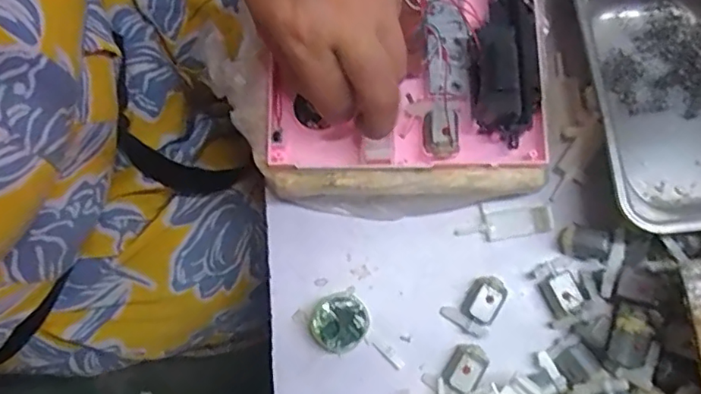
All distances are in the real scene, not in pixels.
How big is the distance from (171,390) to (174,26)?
769 mm

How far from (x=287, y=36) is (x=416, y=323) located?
7.35 inches

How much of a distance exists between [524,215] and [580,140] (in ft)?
0.192

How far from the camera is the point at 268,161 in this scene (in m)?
0.326

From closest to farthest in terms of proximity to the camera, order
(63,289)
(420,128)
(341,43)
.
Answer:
(341,43) → (420,128) → (63,289)

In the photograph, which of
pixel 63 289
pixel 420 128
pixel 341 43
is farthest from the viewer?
pixel 63 289

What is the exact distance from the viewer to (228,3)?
433mm

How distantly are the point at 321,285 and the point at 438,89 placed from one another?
14.1 centimetres

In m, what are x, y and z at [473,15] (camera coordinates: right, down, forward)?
(0.075, -0.111, 0.342)

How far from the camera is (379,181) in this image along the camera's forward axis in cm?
32.0

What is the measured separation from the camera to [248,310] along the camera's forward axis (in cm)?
49.8

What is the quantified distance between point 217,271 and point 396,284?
15.8 centimetres

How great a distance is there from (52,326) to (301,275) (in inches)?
7.91

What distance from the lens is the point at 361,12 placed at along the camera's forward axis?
10.63 inches

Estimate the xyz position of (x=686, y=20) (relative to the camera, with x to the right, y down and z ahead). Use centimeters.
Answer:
(21.7, -11.4, 35.7)

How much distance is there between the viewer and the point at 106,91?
0.358m

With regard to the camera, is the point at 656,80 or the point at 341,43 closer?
the point at 341,43

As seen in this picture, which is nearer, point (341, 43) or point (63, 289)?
point (341, 43)

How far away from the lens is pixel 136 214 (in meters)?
0.404

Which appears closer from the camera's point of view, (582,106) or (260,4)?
(260,4)

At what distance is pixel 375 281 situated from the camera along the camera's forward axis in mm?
352

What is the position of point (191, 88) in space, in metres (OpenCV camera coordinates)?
(-0.126, -0.086, 0.454)

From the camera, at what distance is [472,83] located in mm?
333
